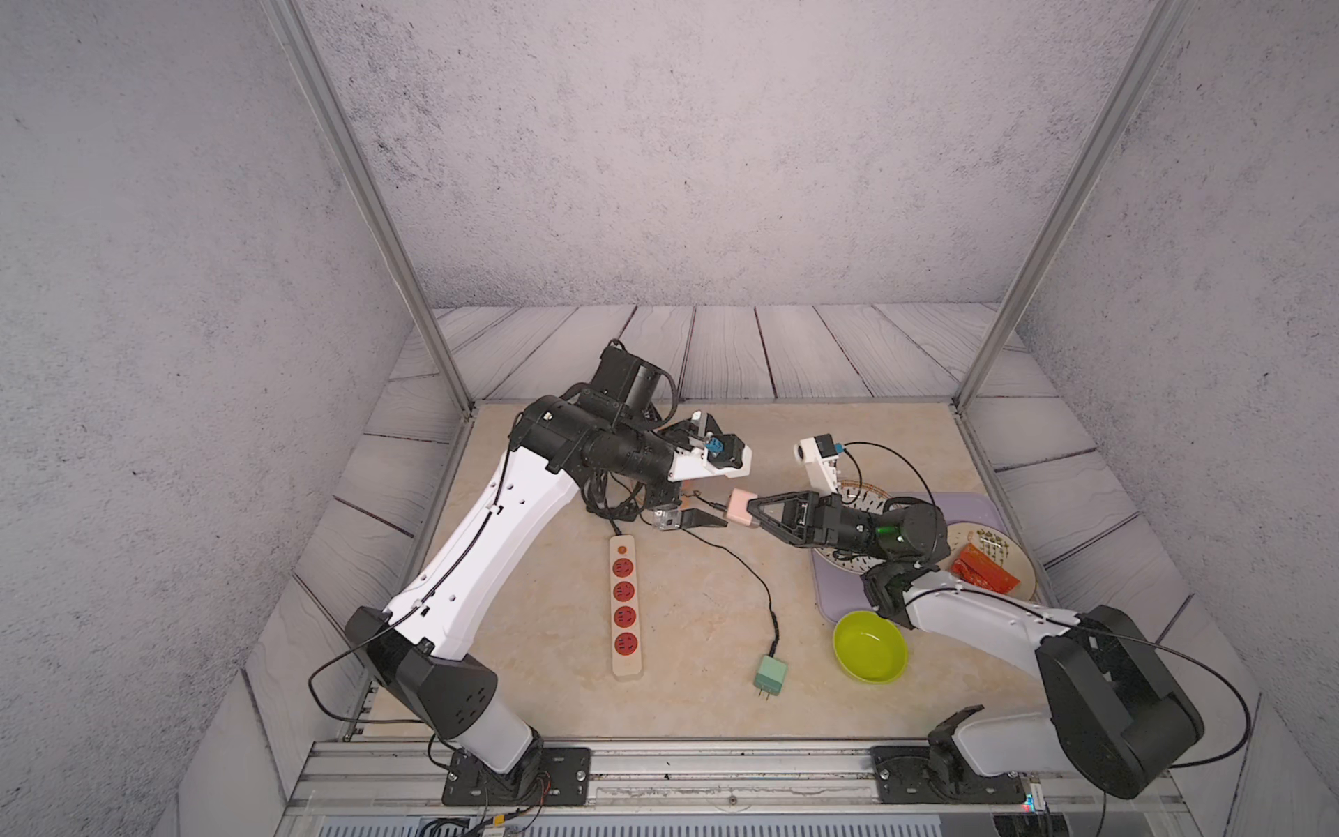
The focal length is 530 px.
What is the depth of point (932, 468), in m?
1.116
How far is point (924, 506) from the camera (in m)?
0.602
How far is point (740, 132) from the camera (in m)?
0.841
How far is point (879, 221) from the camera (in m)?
0.946
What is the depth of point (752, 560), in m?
0.967
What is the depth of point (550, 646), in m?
0.877
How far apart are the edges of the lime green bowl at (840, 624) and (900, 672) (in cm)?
11.4
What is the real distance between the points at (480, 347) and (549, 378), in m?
0.163
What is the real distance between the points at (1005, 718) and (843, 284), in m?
0.769
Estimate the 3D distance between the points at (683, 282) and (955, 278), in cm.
53.4
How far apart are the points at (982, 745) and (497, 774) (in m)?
0.578
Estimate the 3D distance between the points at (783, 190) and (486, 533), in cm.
76.5
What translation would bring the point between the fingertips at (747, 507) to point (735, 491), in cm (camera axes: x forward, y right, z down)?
0.3, -1.4, -2.0
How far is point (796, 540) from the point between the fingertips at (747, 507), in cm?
7.1
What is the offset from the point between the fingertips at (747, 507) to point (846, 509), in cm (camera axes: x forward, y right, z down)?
1.0, 12.7, 0.4
